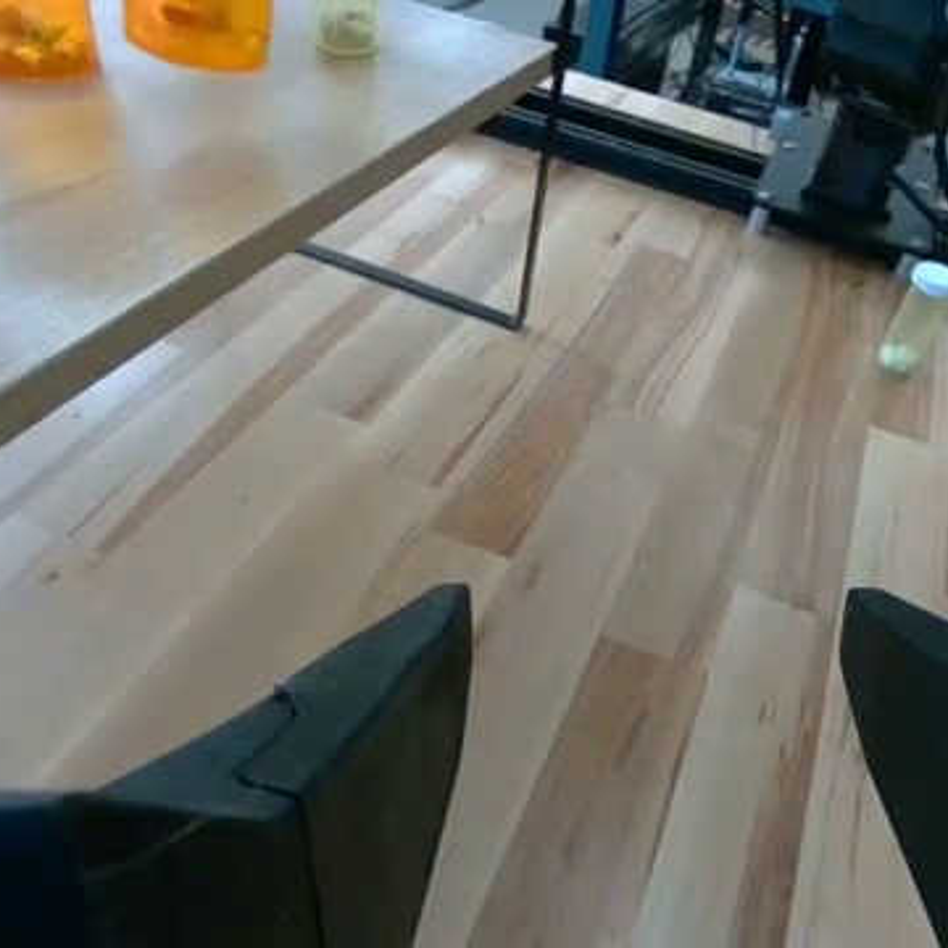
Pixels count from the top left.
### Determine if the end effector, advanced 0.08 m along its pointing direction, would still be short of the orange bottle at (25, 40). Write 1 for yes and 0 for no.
1

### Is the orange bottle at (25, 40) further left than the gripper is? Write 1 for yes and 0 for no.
1

